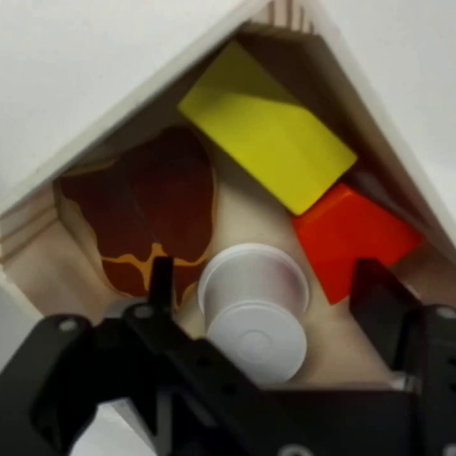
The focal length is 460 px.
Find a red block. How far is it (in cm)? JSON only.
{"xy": [351, 234], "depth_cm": 15.6}
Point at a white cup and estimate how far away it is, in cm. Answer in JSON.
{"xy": [257, 338], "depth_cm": 15.6}
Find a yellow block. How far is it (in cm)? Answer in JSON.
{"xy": [269, 126], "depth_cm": 14.3}
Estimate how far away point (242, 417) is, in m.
0.077
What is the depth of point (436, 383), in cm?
8.8
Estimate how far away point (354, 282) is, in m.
0.165
